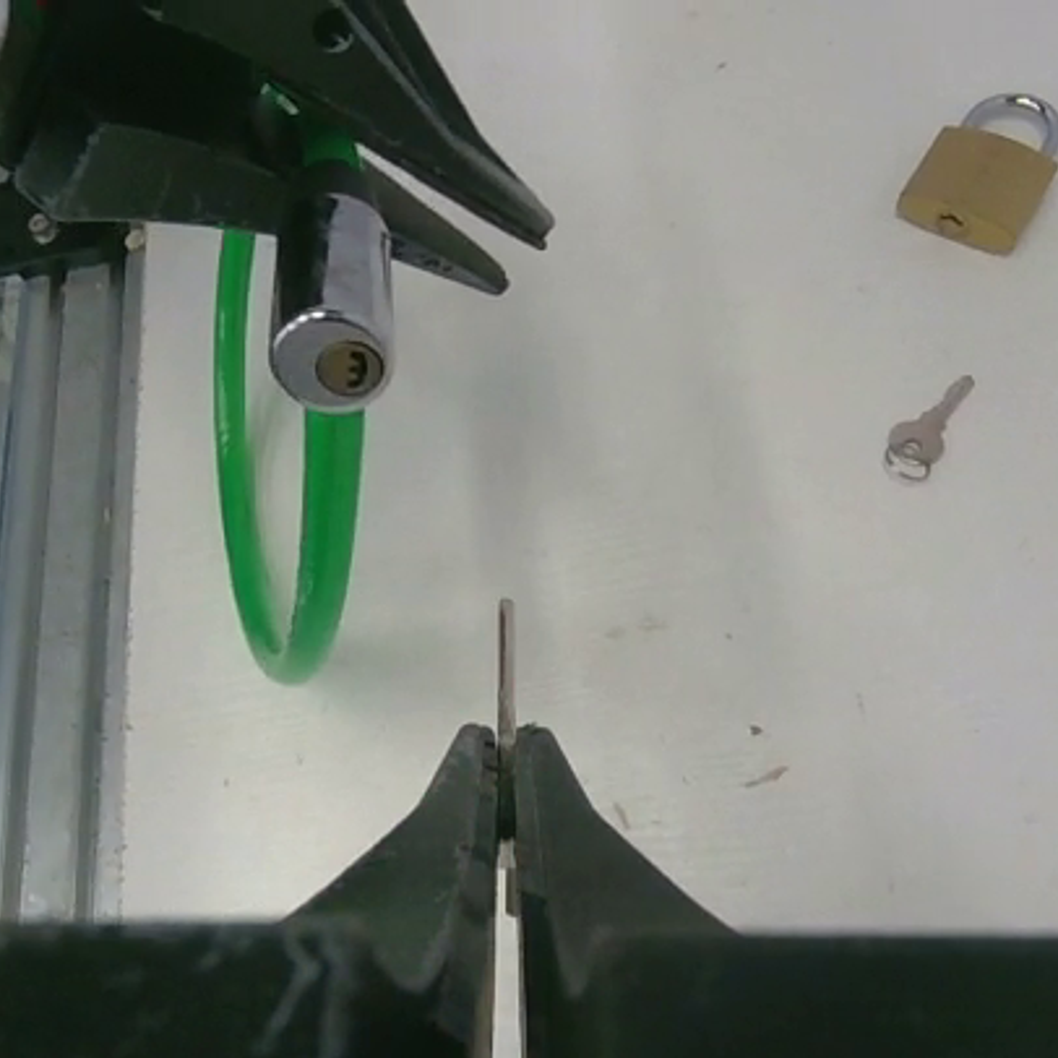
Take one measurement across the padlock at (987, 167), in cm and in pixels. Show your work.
Actual span ≈ 4.7 cm
Opposite edges: (936, 138), (1040, 197)
Span in pixels = √((1040 - 936)² + (197 - 138)²) = 120 px
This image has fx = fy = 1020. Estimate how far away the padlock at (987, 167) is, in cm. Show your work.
Distance = focal length × actual span / span in pixels = 1020 × 4.7 / 120 = 40.0 cm
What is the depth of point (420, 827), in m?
0.104
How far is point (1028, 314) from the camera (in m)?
0.384
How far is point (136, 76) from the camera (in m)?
0.191
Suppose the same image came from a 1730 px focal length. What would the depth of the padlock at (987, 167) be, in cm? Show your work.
Distance = focal length × actual span / span in pixels = 1730 × 4.7 / 120 = 67.8 cm
